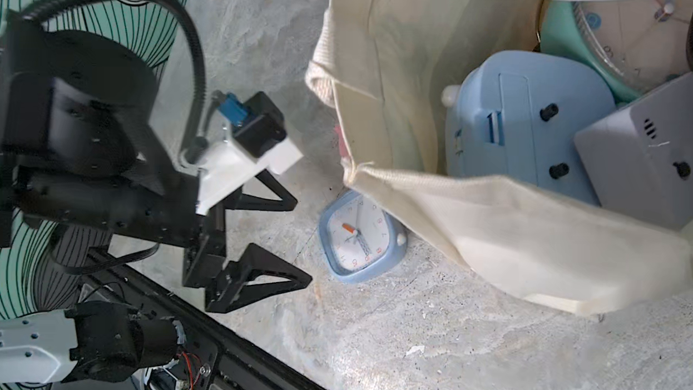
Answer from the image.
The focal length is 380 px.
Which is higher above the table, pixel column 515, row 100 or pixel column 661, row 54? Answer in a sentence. Pixel column 515, row 100 is higher.
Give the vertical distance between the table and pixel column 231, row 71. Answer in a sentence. It's 0.0cm up.
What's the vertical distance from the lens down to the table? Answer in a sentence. The camera is at 39.0cm.
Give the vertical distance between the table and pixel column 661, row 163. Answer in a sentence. It's 19.5cm up.
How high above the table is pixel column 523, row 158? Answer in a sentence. It's 20.0cm up.
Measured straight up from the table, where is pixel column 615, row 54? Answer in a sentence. It's 15.9cm up.
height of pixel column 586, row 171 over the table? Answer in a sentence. Its height is 18.1cm.
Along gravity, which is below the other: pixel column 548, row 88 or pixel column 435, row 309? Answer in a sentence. Pixel column 435, row 309 is lower.
